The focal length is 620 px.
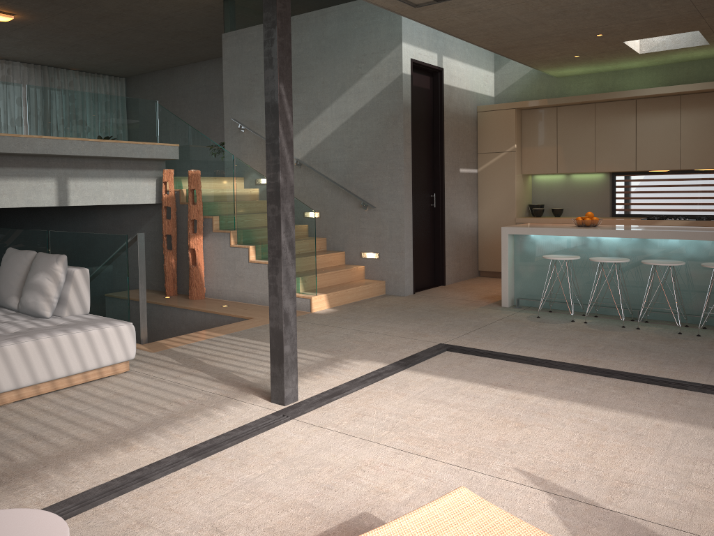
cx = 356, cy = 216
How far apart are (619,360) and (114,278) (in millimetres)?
4241

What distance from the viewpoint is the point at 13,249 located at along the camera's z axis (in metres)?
5.27

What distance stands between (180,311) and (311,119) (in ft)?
10.2

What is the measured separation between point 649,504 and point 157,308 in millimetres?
6167

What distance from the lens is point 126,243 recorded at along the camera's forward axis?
5.30m

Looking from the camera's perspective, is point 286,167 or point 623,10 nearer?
point 286,167

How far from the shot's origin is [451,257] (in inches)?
341

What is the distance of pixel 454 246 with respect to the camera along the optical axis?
343 inches

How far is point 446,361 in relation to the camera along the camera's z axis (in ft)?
15.9

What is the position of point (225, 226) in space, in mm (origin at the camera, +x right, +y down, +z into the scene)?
(-1642, 128, 7697)

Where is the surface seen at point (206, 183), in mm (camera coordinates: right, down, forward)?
(-1933, -414, 7889)

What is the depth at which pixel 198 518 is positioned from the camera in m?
2.55

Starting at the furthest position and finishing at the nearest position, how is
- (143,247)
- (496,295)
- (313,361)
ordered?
1. (496,295)
2. (143,247)
3. (313,361)

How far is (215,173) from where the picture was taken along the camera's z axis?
7.77 metres

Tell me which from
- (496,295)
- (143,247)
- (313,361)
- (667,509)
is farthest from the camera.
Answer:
(496,295)

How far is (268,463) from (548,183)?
7.24m

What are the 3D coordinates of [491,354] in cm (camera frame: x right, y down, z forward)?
(108, 110, 494)

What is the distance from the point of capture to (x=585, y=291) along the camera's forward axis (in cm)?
654

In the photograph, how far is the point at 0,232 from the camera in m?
6.75

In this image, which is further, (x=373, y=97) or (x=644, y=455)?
(x=373, y=97)

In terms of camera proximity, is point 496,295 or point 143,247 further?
point 496,295

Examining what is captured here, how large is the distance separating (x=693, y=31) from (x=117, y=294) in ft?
22.6

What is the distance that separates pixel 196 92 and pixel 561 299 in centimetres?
1017
